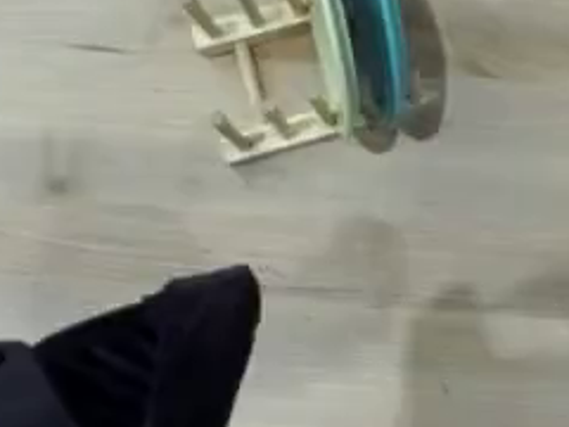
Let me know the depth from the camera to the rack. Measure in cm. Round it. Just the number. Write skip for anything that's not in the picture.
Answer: 52
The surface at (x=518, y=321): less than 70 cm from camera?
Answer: yes
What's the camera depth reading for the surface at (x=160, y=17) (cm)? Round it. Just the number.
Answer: 54
